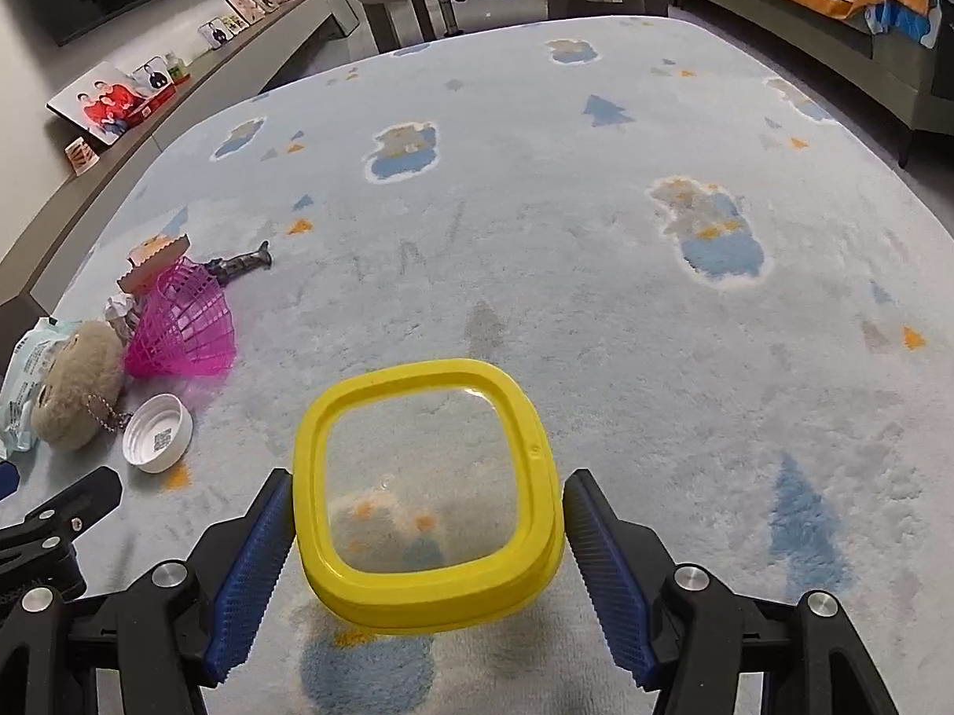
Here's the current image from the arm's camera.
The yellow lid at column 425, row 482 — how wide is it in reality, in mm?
62 mm
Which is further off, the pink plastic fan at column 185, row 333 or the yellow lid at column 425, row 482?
The pink plastic fan
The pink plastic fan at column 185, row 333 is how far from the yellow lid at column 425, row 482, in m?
0.141 m
